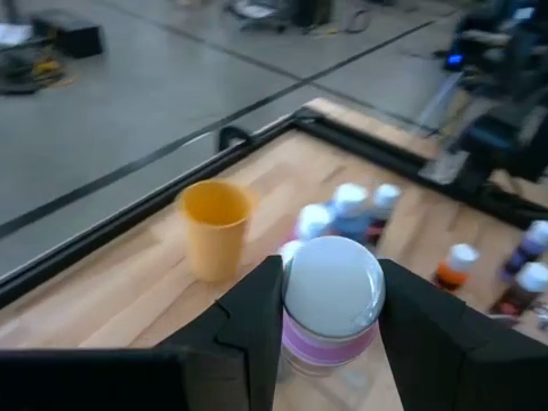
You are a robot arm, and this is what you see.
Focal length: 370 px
the pink paint bottle at (329, 307) depth (from camera) (mm): 89
spatial distance point (80, 277) to the pink paint bottle at (329, 307) (mm): 433
measured depth of point (193, 357) (mm): 40
line length point (351, 207) to point (50, 93) (mm): 2841
point (351, 207) z distance from camera (mm): 342
distance from camera to point (80, 277) (mm): 444
nearest to cam (point (209, 142)|point (485, 285)): point (485, 285)
measured depth of point (50, 93) (mm): 2579
